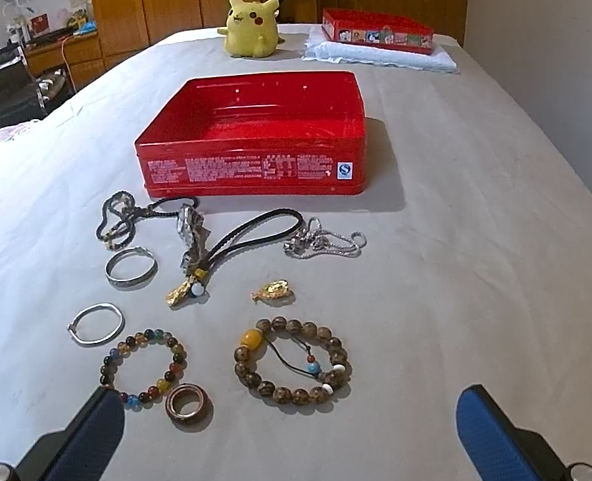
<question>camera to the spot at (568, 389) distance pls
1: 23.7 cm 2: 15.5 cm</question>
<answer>1</answer>
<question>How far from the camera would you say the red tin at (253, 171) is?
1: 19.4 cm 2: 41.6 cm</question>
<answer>2</answer>
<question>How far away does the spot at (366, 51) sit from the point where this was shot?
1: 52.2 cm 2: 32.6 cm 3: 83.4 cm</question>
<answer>3</answer>
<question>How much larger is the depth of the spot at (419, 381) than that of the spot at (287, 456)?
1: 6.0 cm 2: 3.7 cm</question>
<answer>2</answer>
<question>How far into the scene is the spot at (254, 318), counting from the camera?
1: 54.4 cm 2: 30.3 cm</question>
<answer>2</answer>
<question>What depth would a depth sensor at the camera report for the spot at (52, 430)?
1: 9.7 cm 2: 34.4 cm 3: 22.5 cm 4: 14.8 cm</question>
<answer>3</answer>
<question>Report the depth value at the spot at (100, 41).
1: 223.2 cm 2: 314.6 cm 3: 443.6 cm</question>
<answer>1</answer>
